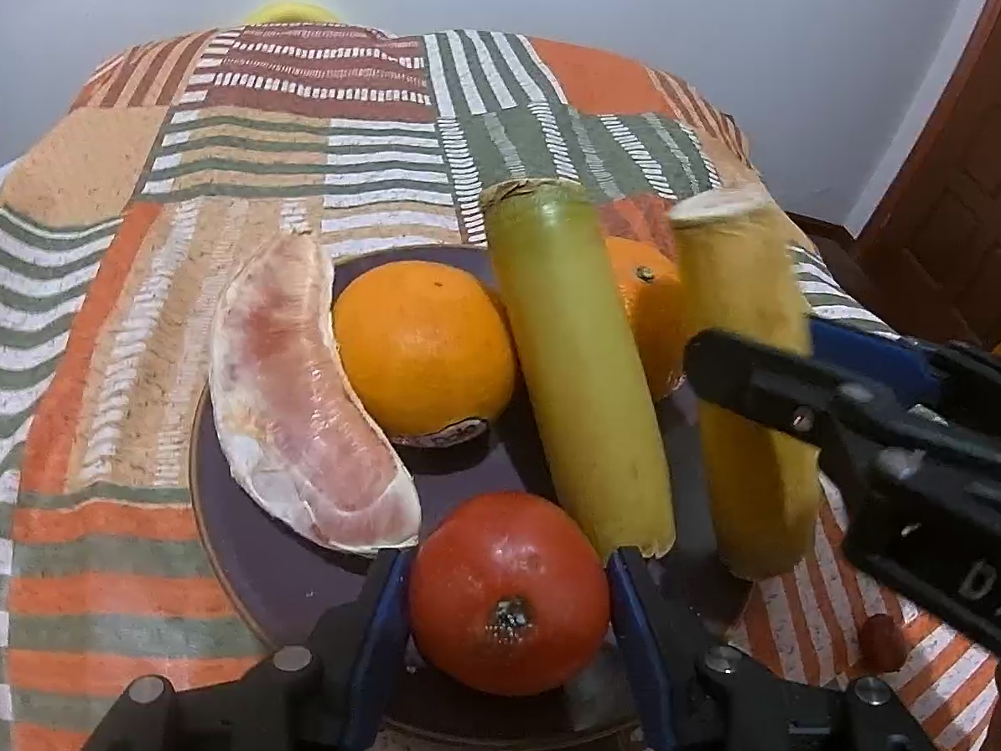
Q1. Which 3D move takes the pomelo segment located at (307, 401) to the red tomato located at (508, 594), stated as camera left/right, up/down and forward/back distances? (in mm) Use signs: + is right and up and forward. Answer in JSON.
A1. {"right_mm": 55, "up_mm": -39, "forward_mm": -35}

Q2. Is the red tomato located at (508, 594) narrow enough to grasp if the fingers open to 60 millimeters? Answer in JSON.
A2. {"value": true}

